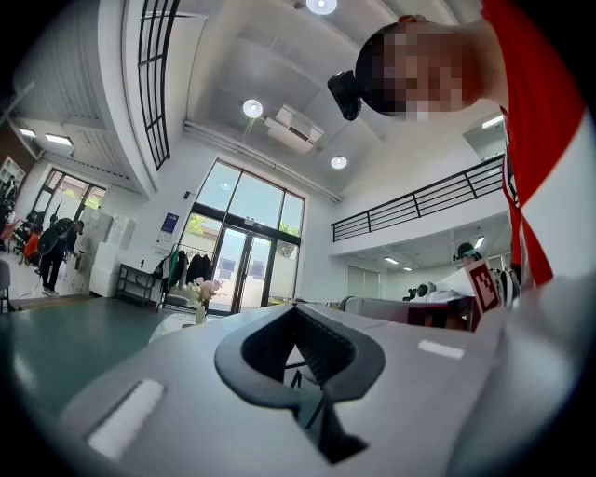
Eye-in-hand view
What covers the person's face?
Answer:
Pixelated blocks
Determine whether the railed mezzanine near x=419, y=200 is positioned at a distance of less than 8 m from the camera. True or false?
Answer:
True.
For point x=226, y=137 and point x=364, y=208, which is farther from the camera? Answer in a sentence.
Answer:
Of point x=226, y=137 and point x=364, y=208, the one with the larger depth is point x=364, y=208.
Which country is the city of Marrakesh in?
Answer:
Marrakesh is in Morocco.
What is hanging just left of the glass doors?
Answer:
Dark clothes
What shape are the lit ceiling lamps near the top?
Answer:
Round
